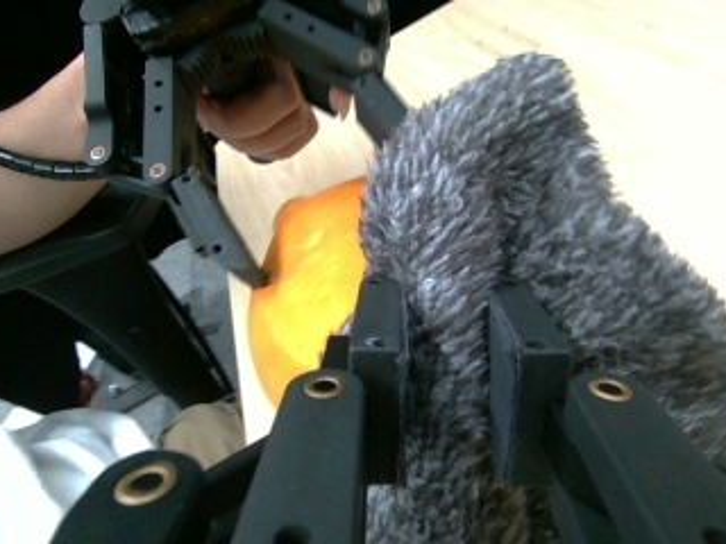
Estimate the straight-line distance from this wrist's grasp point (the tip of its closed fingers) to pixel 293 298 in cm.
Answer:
7.0

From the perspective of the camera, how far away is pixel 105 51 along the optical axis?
0.599ft

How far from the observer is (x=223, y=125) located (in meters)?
0.23

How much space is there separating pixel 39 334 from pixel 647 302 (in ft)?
4.52

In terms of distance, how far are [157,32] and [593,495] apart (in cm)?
19.4

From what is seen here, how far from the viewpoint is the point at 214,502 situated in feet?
0.21

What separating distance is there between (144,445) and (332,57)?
12.45 inches

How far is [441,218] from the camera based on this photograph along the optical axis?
8.0 centimetres

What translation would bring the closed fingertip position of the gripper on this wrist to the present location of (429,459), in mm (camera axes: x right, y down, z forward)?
(-3, 26, -27)

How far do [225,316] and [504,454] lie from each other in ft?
4.84

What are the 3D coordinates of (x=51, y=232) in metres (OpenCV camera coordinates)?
(-0.245, -0.031, 0.400)

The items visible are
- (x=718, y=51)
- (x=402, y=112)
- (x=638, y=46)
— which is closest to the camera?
(x=402, y=112)

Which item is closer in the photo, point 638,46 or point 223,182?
point 638,46

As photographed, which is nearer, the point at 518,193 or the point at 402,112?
the point at 518,193

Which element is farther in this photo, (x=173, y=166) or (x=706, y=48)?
(x=706, y=48)

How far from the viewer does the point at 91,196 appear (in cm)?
39.2

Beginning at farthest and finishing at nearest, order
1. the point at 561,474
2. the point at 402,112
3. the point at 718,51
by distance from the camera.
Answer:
1. the point at 718,51
2. the point at 402,112
3. the point at 561,474

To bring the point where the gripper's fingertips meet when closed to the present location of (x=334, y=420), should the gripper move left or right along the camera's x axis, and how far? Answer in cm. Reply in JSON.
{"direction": "left", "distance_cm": 1.9}

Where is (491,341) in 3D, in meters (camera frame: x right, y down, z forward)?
(0.023, 0.012, 0.086)

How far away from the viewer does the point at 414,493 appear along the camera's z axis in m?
0.09

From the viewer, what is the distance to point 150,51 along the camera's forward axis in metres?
0.18

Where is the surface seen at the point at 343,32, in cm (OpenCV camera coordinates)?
(-0.7, -9.2, 19.0)

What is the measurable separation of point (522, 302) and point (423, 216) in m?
0.02

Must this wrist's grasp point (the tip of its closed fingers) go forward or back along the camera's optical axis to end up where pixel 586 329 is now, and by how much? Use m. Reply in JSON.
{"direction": "back", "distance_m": 0.019}

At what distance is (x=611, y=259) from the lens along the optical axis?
0.300ft

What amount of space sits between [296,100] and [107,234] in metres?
0.22

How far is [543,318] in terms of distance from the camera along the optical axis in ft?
0.26
